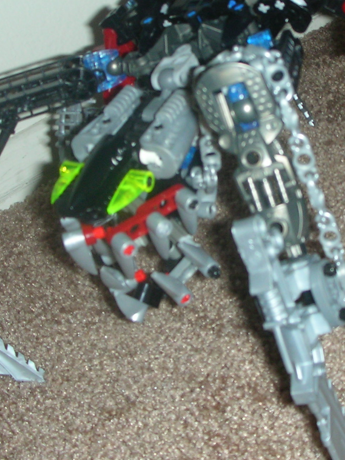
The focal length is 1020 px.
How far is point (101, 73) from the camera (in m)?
0.541
